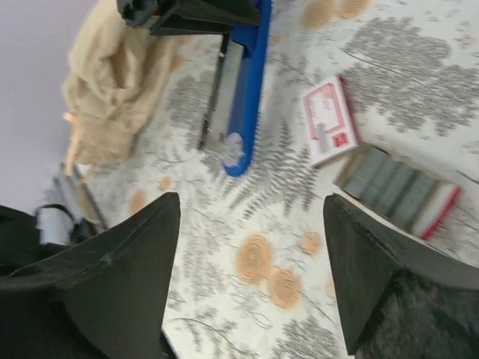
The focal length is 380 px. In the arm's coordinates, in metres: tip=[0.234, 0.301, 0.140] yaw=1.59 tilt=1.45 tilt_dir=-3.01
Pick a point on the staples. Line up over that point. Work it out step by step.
Staples: at (392, 186)
Where the gripper would land: (400, 265)
Error right in the image ≈ 0.007 m, after correcting for the viewing angle (in raw pixels, the point is left of the landing spot)
Error up in the image ≈ 0.049 m
Image right, in the arm's axes = (cos(yaw), sin(yaw)) = (cos(1.59), sin(1.59)) = (-0.019, 1.000)
Image up, in the arm's axes = (-sin(yaw), cos(yaw)) = (-1.000, -0.019)
Move = error right × image right + error up × image up = 0.007 × (-0.019, 1.000) + 0.049 × (-1.000, -0.019) = (-0.049, 0.006) m
Goal = tip + move = (0.234, 0.301) + (-0.049, 0.006) = (0.185, 0.307) m
Distance to move = √((-0.049)² + 0.006²) = 0.049 m
Already lined up (within 0.02 m)? 0.049 ≥ 0.02, so no
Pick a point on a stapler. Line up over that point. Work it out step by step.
Stapler: at (246, 86)
Where the gripper would land: (400, 265)
Error right in the image ≈ -0.070 m
Error up in the image ≈ 0.142 m
Image right, in the arm's axes = (cos(yaw), sin(yaw)) = (cos(1.59), sin(1.59)) = (-0.019, 1.000)
Image up, in the arm's axes = (-sin(yaw), cos(yaw)) = (-1.000, -0.019)
Move = error right × image right + error up × image up = -0.070 × (-0.019, 1.000) + 0.142 × (-1.000, -0.019) = (-0.141, -0.073) m
Goal = tip + move = (0.234, 0.301) + (-0.141, -0.073) = (0.093, 0.228) m
Distance to move = √((-0.141)² + (-0.073)²) = 0.159 m
Already lined up (within 0.02 m)? 0.159 ≥ 0.02, so no
